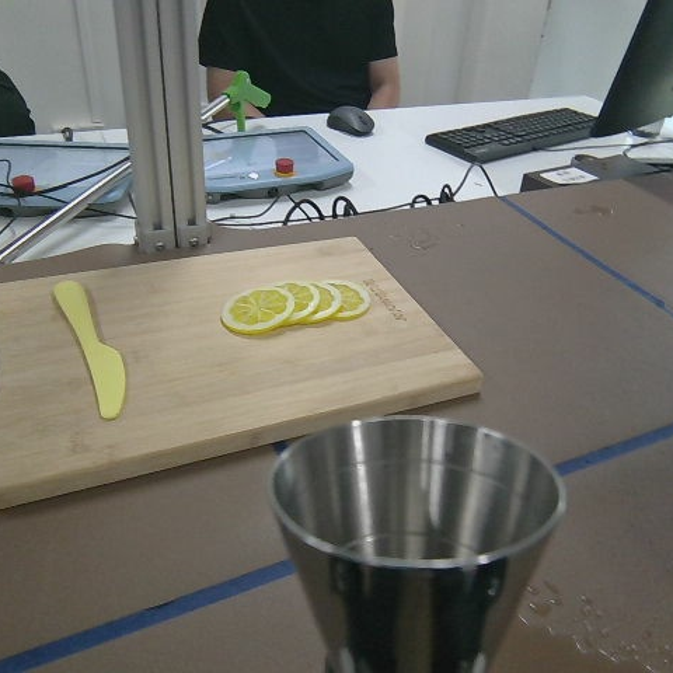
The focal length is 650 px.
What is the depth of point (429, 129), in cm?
133.6
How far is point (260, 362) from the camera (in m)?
0.47
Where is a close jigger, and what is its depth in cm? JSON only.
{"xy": [417, 519], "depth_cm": 14.0}
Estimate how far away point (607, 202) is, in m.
0.81
